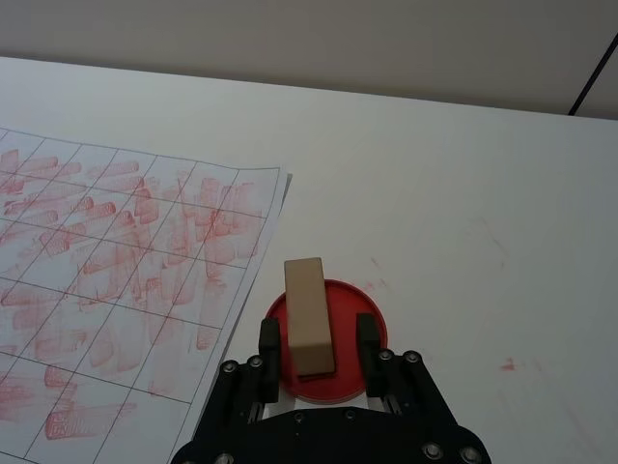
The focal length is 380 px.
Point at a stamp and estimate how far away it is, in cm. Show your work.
Position in the image: (310, 315)
Edge pixels: (300, 260), (314, 375)
Span in pixels = √((314 − 300)² + (375 − 260)²) = 116 px
Actual span ≈ 5.2 cm
Depth = focal length × actual span ÷ span in pixels = 380 × 5.2 ÷ 116 = 17.0 cm
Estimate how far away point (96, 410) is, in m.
0.188
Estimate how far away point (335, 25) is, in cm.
29.4
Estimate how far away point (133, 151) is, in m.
0.292
